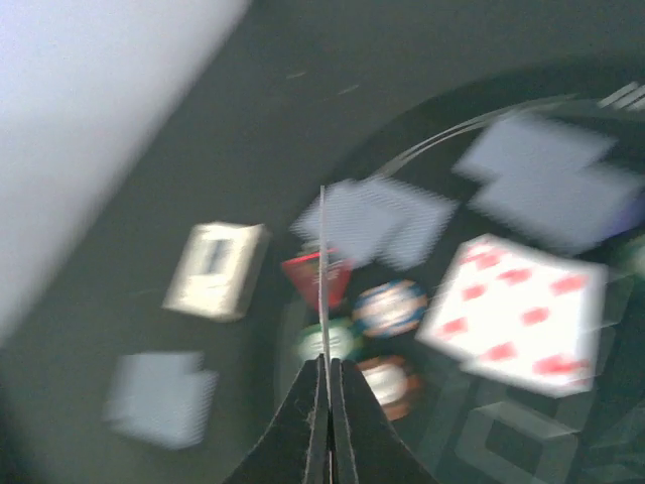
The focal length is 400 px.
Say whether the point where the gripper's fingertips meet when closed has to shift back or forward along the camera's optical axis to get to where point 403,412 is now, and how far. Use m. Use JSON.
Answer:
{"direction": "forward", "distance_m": 0.176}

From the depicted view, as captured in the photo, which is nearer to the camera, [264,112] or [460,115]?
[460,115]

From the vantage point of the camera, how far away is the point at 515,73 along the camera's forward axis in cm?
35.2

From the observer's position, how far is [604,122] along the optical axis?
0.300 metres

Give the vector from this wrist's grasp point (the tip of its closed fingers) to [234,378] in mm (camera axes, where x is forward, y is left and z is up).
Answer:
(255, 78, -87)

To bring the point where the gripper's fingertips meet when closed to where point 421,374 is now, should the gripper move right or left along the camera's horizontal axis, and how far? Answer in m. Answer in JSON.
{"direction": "right", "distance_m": 0.072}

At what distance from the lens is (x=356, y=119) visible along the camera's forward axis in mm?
413

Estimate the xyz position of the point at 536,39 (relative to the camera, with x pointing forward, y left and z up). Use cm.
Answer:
(35.7, -20.0, 18.6)

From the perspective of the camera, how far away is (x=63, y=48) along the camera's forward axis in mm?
513

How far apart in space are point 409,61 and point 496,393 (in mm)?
331

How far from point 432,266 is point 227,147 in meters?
0.300

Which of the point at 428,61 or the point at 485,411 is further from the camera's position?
the point at 428,61

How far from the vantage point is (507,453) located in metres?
0.244

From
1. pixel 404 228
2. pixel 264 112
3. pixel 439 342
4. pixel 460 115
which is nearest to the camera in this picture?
pixel 439 342

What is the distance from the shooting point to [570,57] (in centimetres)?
33.5

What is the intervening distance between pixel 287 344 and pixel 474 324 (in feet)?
0.501

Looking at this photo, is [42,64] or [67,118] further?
[67,118]

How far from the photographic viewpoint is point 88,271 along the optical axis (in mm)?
507

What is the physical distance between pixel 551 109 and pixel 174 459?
439mm

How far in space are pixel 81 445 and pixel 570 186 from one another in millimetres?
506

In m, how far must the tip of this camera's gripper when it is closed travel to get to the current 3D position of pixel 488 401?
0.210

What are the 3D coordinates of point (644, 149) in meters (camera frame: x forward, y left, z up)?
(0.281, -0.235, 0.067)

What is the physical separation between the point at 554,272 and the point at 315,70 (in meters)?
0.348

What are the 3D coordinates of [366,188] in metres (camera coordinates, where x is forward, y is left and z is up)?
(0.369, -0.045, 0.051)

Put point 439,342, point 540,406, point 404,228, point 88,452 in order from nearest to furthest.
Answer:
point 540,406, point 439,342, point 404,228, point 88,452

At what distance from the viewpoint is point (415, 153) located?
1.190 ft

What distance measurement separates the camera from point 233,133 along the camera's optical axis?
0.493 meters
